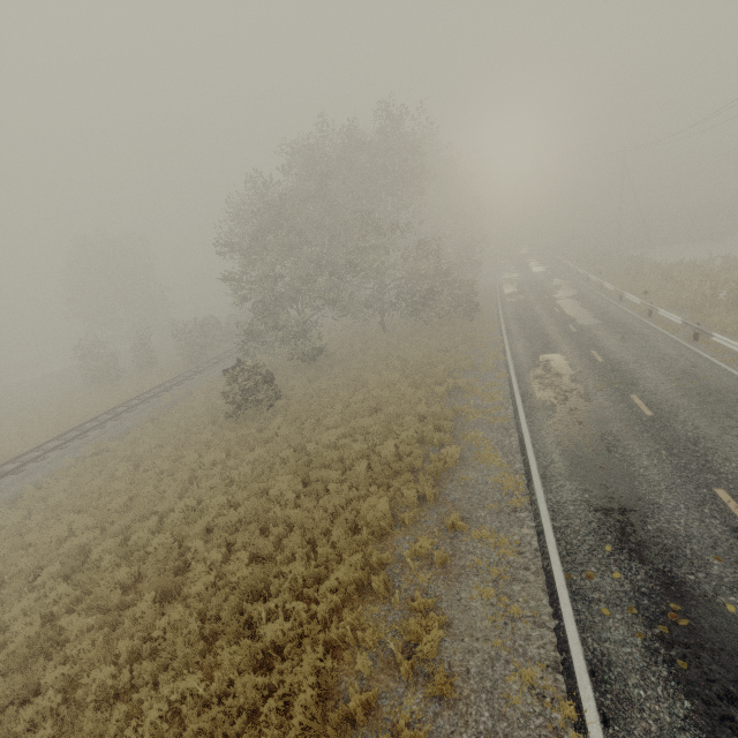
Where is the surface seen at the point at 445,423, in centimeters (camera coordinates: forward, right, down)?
(1318, 274, 196)

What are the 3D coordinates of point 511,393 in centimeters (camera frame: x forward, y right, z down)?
(1521, 587, 102)

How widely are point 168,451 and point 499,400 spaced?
46.8 feet

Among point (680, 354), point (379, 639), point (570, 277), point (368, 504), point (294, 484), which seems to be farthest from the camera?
point (570, 277)

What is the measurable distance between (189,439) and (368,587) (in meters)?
12.9

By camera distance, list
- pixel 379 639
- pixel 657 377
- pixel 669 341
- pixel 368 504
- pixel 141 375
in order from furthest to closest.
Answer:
pixel 141 375
pixel 669 341
pixel 657 377
pixel 368 504
pixel 379 639

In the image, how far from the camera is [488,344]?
22.3 metres

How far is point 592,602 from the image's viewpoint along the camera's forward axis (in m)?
6.50

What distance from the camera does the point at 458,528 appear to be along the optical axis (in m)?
8.95

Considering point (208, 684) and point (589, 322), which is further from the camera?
point (589, 322)

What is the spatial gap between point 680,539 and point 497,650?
14.1 ft

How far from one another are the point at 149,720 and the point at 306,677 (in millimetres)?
2610

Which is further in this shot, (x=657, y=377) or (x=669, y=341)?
(x=669, y=341)

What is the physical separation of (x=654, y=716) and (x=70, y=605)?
11.9 metres

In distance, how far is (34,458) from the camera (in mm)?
17500

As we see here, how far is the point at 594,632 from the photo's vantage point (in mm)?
6047

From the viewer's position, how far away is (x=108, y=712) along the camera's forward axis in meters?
6.18

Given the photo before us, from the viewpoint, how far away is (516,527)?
8.65 m

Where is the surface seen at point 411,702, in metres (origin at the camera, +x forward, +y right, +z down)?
(5.77, 0.66, 5.22)

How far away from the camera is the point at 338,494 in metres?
11.2

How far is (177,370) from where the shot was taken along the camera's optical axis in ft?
107

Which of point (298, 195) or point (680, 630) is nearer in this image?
point (680, 630)
